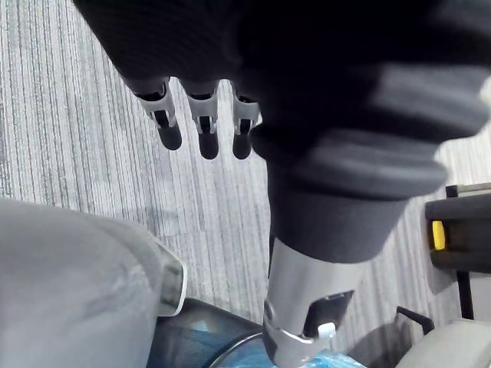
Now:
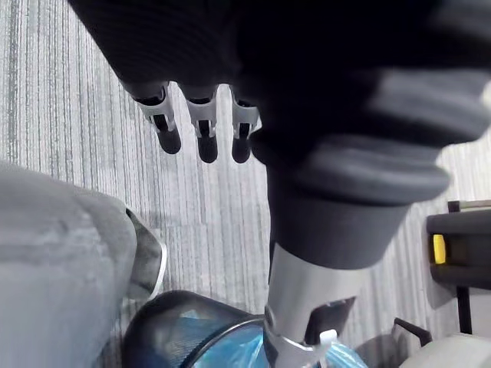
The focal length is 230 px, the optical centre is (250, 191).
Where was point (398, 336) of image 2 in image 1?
[401, 325]
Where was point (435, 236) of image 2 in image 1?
[434, 223]
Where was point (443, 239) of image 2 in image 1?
[442, 225]
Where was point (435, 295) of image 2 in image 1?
[436, 281]
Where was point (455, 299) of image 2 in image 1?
[455, 283]
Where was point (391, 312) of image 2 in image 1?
[393, 301]
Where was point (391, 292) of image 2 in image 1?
[392, 282]
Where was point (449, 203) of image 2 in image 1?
[446, 188]
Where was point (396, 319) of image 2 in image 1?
[398, 307]
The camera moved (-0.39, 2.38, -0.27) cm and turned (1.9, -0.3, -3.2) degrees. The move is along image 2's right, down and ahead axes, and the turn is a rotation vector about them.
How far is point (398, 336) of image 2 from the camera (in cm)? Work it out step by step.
In image 1: (401, 325)
Lens distortion: small
Without the rotation = (401, 325) rotated by (-1.9, 0.3, 3.2) degrees = (398, 344)
Disparity in y = 344 − 336 = 8 px, too small to triangulate
Depth ≈ 81.8 cm
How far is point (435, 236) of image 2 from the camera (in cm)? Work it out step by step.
In image 1: (434, 223)
Lens distortion: small
Without the rotation = (434, 223) rotated by (-1.9, 0.3, 3.2) degrees = (435, 241)
Disparity in y = 241 − 236 = 5 px, too small to triangulate
Depth ≈ 103.1 cm
